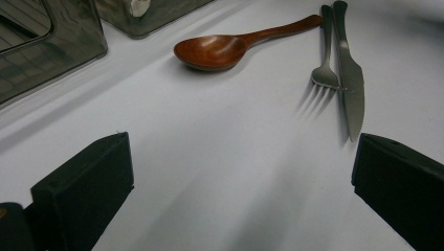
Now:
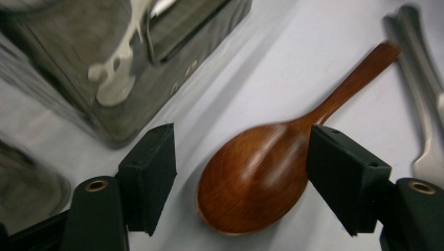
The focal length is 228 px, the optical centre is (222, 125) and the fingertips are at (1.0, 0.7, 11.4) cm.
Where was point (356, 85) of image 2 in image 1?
[285, 29]
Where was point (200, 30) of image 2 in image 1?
out of view
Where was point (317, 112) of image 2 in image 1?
[255, 34]
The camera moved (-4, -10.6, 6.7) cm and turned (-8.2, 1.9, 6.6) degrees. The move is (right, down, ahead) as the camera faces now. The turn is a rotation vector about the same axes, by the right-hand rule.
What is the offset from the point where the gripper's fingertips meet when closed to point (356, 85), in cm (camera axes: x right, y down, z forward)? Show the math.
Same point in image 1: (285, 29)
Lens distortion: small
Without the rotation = (285, 29) rotated by (8.2, -1.9, -6.6) degrees = (267, -18)
Shift in y = -18 - 85 = -103 px
Pixels from centre = -18 - 125 = -143 px
Depth = (focal length * move down - pixels from centre * move ahead) / shift = (228 * (-10.6) - (-143) * 6.7) / (-103) = (-2416.8 - (-958.1)) / (-103) = -1458.7 / (-103) = 14.2 cm
Right of the camera = (x - centre x) * depth / focal length = (356 - 222) * 14.2 / 228 = 8.3 cm
Down from the camera = (y - centre y) * depth / focal length = (85 - 125) * 14.2 / 228 = -2.5 cm
Offset = (right, down, depth) - fingertips = (8.3, -2.5, 14.2) - (1.0, 0.7, 11.4) = (7.3, -3.2, 2.8) cm
Between the fingers? no
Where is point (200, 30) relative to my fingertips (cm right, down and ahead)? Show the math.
Same point in image 1: out of view, so can't triangulate
Depth ≈ 12.4 cm
Right of the camera = (x - centre x) * depth / focal length = (200 - 222) * 12.4 / 228 = -1.2 cm
Down from the camera = (y - centre y) * depth / focal length = (30 - 125) * 12.4 / 228 = -5.2 cm
Offset = (right, down, depth) - fingertips = (-1.2, -5.2, 12.4) - (1.0, 0.7, 11.4) = (-2.2, -5.9, 1.0) cm
Between the fingers? no
